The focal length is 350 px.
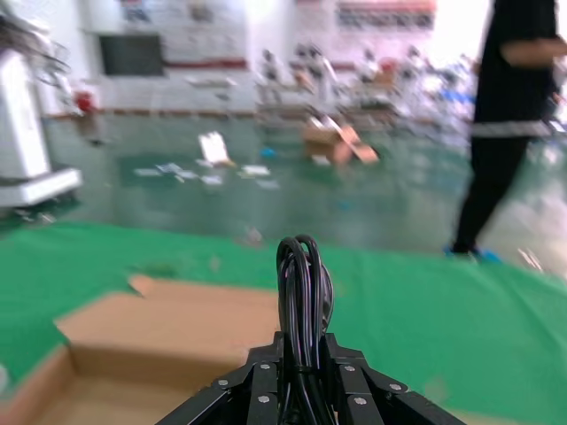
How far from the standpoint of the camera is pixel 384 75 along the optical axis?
6.025 metres

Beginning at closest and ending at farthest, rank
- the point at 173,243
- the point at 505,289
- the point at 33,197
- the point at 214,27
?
1. the point at 505,289
2. the point at 173,243
3. the point at 33,197
4. the point at 214,27

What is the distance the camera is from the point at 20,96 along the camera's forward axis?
98.24 inches

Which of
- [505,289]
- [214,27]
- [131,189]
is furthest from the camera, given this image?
[214,27]

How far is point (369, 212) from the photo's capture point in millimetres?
2929

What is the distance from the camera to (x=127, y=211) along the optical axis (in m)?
2.778

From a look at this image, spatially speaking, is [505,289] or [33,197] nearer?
[505,289]

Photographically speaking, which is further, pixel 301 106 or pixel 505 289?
pixel 301 106

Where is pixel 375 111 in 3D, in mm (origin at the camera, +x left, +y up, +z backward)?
(-1606, 1856, -6200)

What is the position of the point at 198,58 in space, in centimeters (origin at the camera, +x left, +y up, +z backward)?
(154.6, 278.7, -616.8)

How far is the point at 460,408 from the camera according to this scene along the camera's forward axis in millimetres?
404

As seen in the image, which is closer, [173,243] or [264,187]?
[173,243]

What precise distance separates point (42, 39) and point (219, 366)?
3098mm

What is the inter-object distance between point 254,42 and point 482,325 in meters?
6.406

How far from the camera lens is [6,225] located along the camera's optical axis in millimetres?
2397

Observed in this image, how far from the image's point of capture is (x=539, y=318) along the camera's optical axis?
0.554 m

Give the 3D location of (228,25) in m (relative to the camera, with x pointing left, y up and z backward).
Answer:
(0.992, 3.284, -5.967)

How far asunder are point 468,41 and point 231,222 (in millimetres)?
5542

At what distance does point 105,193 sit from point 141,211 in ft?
1.999

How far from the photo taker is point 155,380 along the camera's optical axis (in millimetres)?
421

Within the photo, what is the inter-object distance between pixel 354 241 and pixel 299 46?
4732 millimetres

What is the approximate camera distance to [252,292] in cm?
60.9

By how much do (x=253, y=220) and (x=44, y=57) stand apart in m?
2.010
